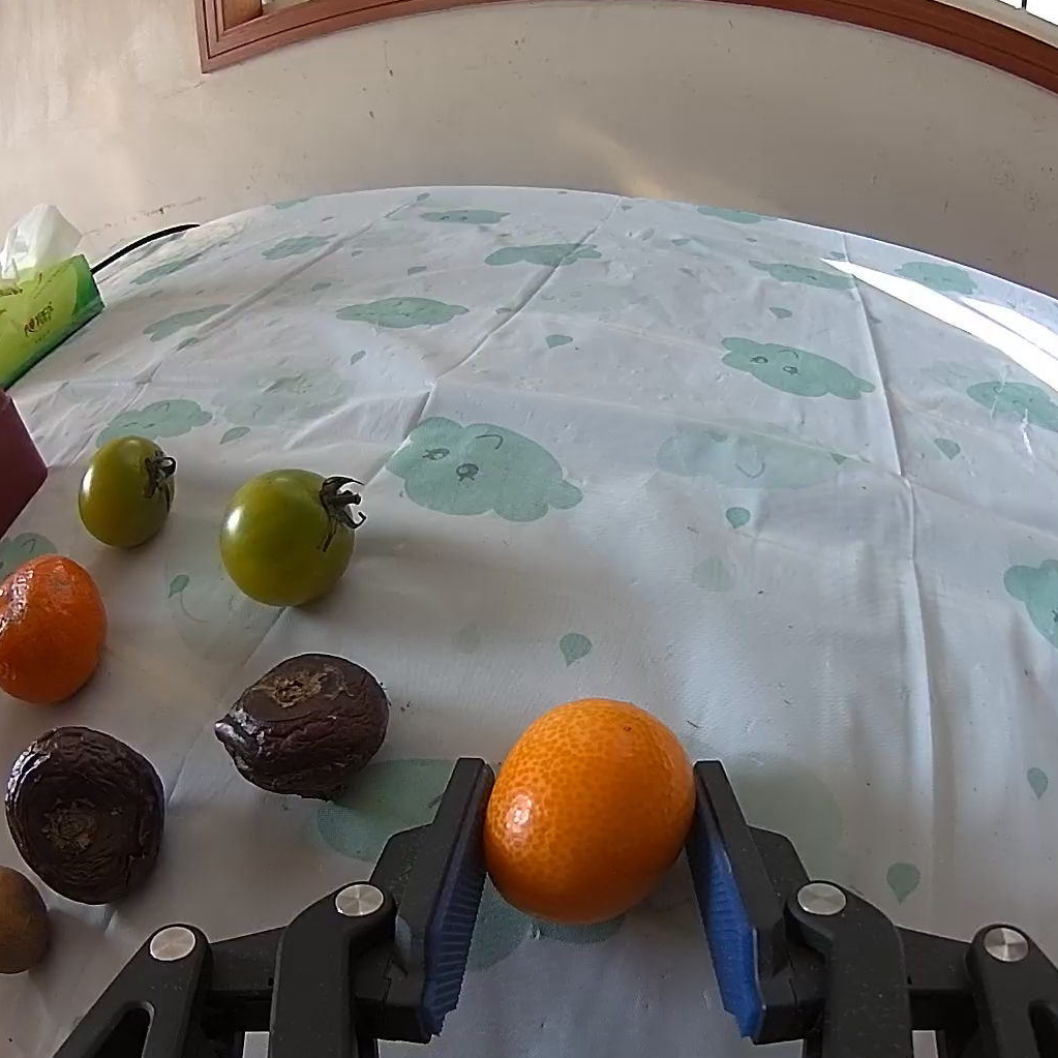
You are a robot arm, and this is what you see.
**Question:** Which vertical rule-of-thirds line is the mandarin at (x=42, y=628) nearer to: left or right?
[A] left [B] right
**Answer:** [A]

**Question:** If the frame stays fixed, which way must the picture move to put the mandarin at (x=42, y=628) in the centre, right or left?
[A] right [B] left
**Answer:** [A]

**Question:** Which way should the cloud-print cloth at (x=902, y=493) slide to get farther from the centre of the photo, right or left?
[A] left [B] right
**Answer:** [B]

